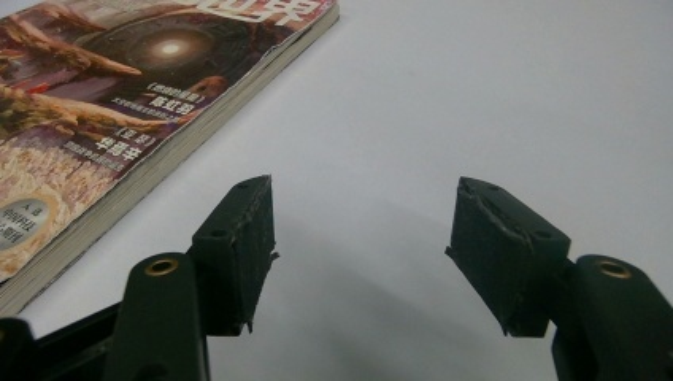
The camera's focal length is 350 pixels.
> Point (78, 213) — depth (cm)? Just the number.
12.3
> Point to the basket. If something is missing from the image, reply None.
None
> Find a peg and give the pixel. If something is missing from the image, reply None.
None
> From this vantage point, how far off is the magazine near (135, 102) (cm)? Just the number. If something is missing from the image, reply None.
16.7
